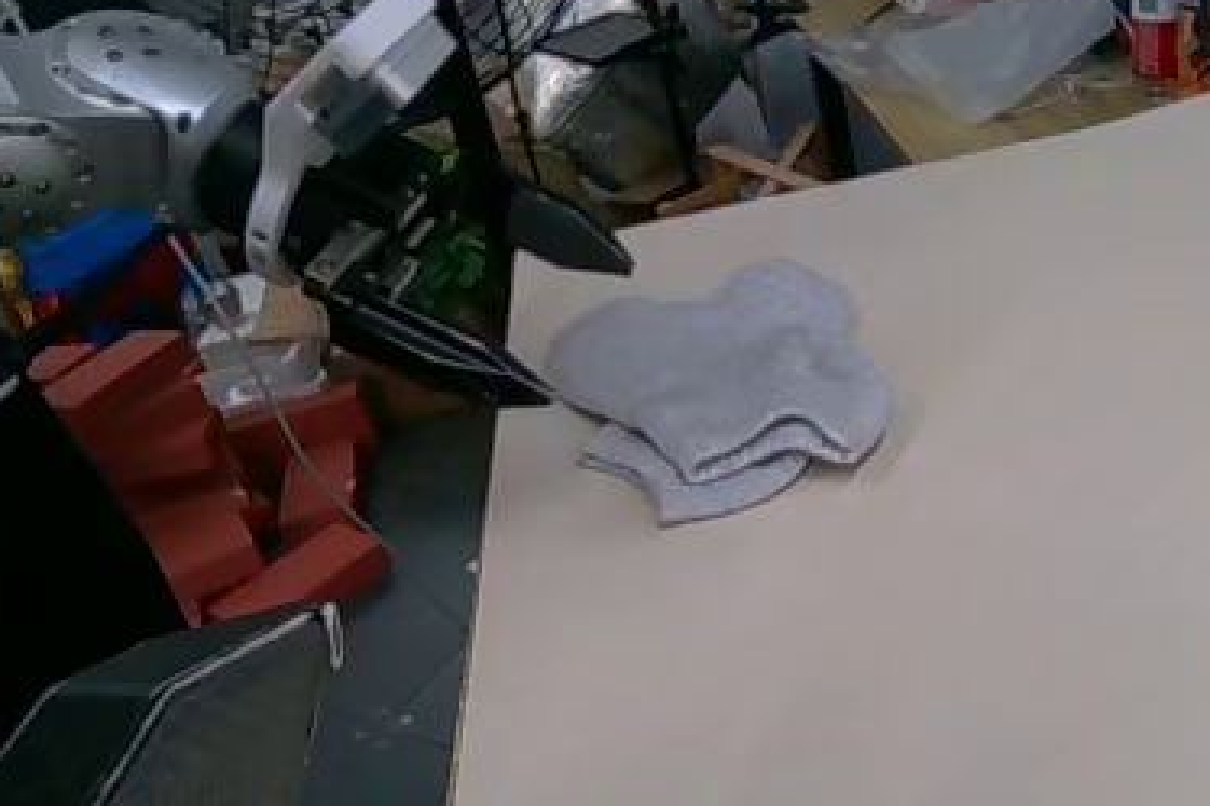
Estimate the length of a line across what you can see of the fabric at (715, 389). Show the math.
Real size ≈ 11.2 cm
Edge pixels: (597, 438), (851, 333)
Size in pixels = sqrt((851 - 597)^2 + (438 - 333)^2) = 275 px
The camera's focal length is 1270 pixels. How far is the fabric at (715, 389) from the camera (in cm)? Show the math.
Depth = focal length * real size / size in pixels = 1270 * 11.2 / 275 = 51.7 cm
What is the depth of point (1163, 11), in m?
0.981
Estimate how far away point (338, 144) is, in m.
0.380
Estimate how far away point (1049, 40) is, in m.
1.063
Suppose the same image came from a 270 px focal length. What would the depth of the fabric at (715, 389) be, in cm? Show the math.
Depth = focal length * real size / size in pixels = 270 * 11.2 / 275 = 11.0 cm
